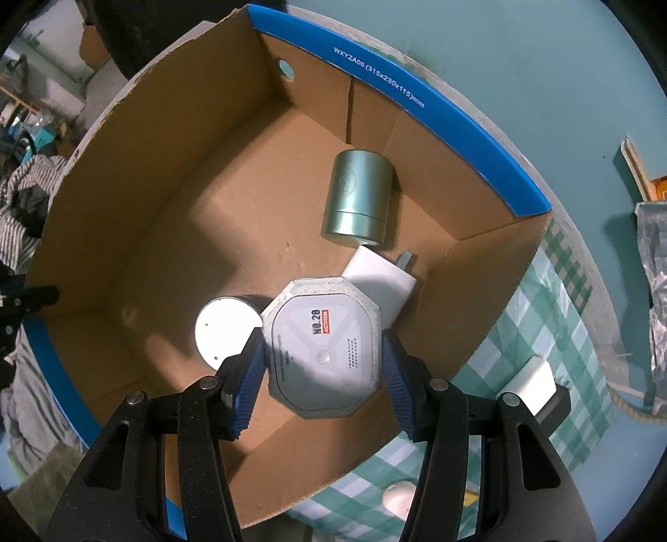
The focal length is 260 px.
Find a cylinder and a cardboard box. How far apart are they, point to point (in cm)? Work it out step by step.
Cylinder: at (359, 187), depth ≈ 16.0 cm
Cardboard box: at (165, 219), depth ≈ 20.5 cm
Difference across the image ≈ 17.1 cm
Depth difference = 20.5 − 16.0 = 4.5 cm
Total distance = √(difference across the image² + depth difference²) = √(17.1² + 4.5²) = 17.7 cm
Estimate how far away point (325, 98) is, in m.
0.16
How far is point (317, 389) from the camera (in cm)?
10.5
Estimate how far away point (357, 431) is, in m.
0.11
